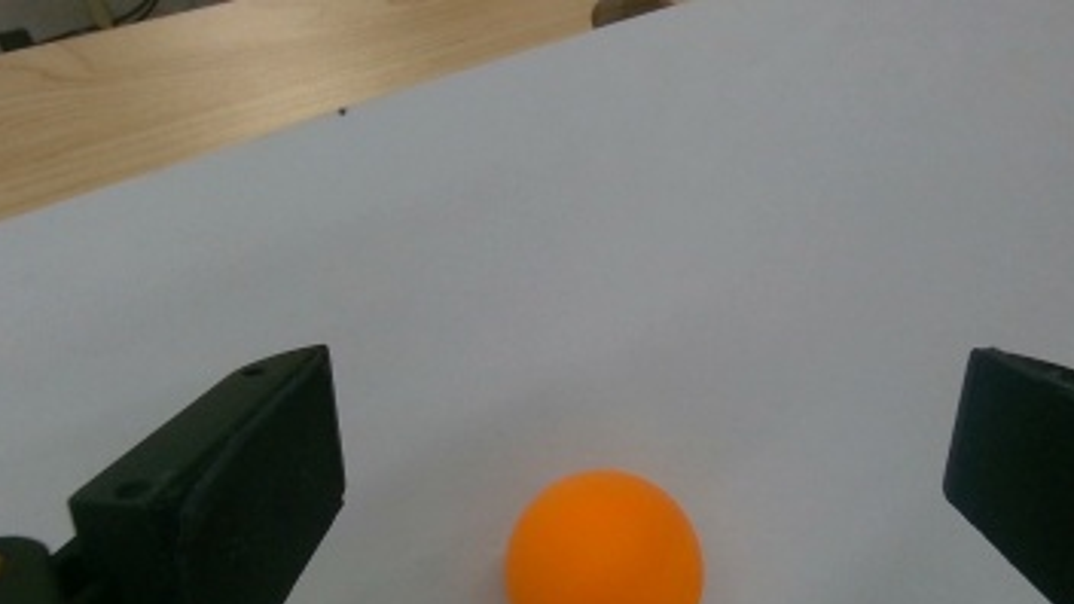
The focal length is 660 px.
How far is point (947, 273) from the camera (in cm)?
21.9
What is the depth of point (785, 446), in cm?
18.0
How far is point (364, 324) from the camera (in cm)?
18.1
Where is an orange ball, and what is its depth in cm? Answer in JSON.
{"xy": [608, 575], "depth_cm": 12.3}
